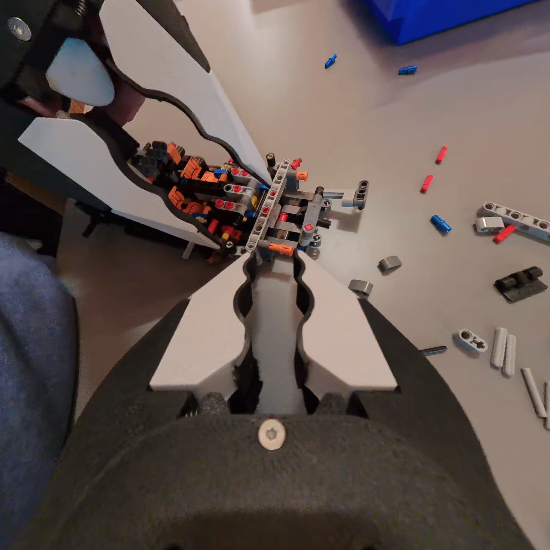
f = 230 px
From the look of it, the long grey beam at pixel (518, 220) is 156 millimeters from the camera.
The distance from the camera to the black hinge block at pixel (520, 284) is 144 millimeters.
In the comparison between the point at (339, 265) and the point at (213, 282), the closer to the camera is the point at (213, 282).
Looking through the camera, the point at (285, 386) is about 152 millimeters away.
